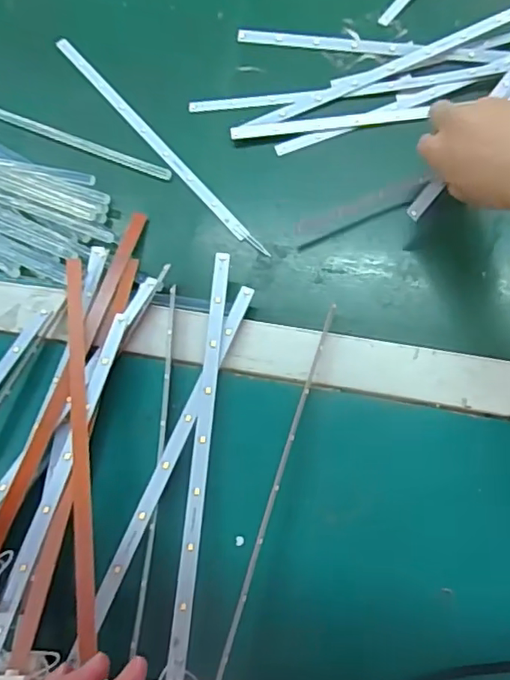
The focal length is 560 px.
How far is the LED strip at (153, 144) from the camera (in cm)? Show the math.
Endpoints: (58, 40), (260, 253)
Real span ≈ 24.5 cm
Span in the image = √((260 - 58)² + (253 - 40)²) = 294 px
Depth = focal length · real span / span in the image = 560 · 24.5 / 294 = 46.7 cm
